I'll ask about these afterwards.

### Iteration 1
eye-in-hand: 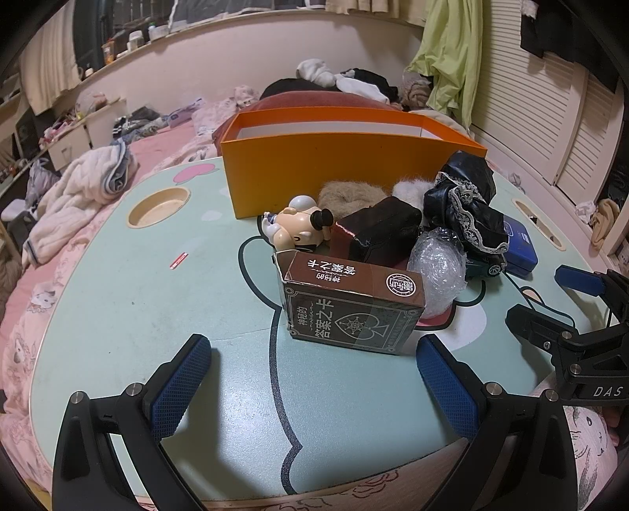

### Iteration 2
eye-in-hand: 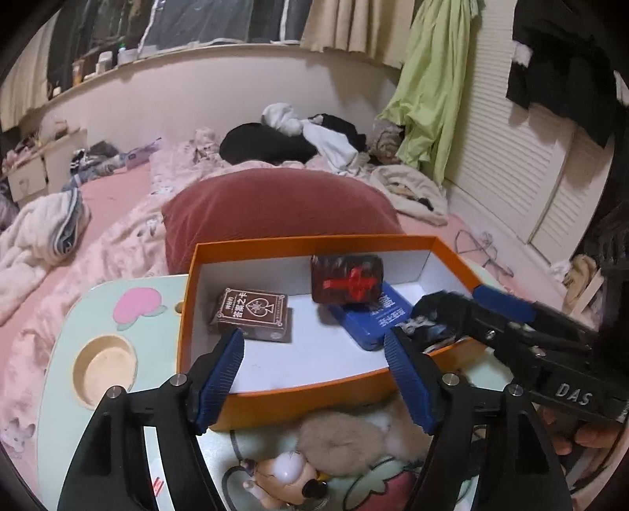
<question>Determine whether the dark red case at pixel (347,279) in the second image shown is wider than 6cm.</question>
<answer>no</answer>
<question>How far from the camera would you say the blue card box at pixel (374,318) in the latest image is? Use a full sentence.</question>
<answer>The range from the camera to the blue card box at pixel (374,318) in the latest image is 20.0cm.</answer>
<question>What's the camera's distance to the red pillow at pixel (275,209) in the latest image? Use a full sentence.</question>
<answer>The red pillow at pixel (275,209) in the latest image sits 27.7cm from the camera.</answer>
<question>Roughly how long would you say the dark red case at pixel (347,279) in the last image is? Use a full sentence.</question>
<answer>At full length, the dark red case at pixel (347,279) in the last image measures close to 6.1cm.</answer>
